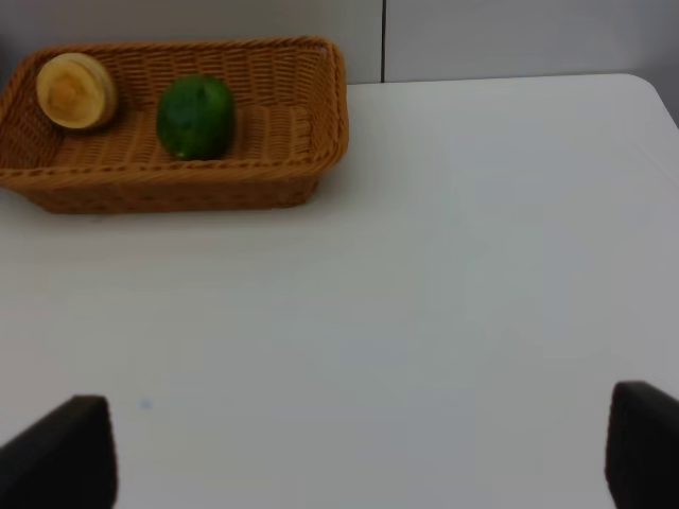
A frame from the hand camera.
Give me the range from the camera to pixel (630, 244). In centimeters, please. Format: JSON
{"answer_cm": 51.0}
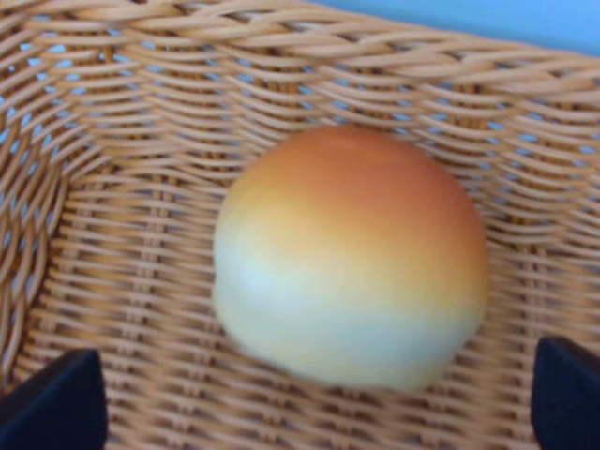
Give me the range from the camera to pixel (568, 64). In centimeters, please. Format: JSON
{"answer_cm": 16.4}
